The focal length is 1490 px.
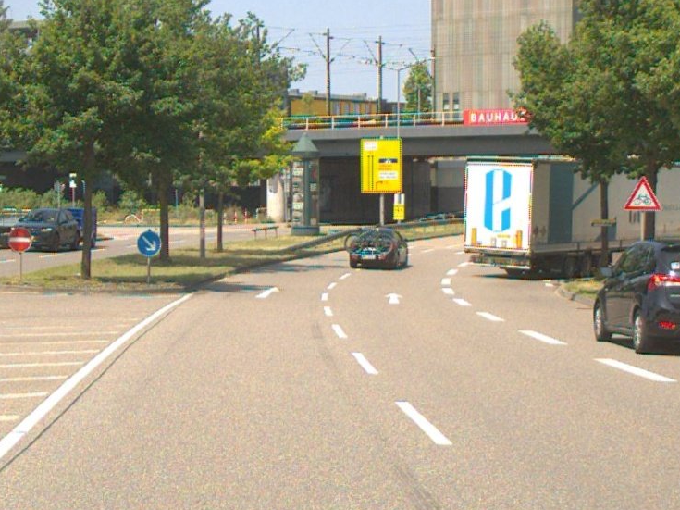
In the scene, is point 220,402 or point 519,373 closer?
point 220,402

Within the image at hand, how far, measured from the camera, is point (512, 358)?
791 inches

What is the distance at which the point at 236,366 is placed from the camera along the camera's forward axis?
17619 millimetres

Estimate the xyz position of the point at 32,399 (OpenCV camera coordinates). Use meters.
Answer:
(-2.82, 1.26, 13.55)

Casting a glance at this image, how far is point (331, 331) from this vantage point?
2446 cm

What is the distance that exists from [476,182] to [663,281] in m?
30.7

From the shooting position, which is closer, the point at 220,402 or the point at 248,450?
the point at 248,450

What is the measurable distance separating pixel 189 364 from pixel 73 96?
2101 cm

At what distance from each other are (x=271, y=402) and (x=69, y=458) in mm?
4028

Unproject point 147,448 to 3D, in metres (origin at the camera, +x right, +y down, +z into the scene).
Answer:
(-1.38, 1.33, 10.69)

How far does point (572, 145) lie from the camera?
151 feet

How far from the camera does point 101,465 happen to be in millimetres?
9877

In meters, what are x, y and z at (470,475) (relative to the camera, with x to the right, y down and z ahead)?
(0.85, 1.38, 9.94)

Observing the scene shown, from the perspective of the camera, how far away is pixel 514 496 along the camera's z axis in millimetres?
9115

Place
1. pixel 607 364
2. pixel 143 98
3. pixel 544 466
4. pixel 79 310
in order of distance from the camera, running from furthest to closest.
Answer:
pixel 143 98, pixel 79 310, pixel 607 364, pixel 544 466

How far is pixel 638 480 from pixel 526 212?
4104 cm

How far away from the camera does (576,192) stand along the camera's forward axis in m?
53.2

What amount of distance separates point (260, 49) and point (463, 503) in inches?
1695

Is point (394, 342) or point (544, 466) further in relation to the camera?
point (394, 342)

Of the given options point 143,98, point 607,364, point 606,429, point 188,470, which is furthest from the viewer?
point 143,98

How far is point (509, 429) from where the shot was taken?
12490mm

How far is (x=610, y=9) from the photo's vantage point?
36647 millimetres

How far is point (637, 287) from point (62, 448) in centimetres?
1199
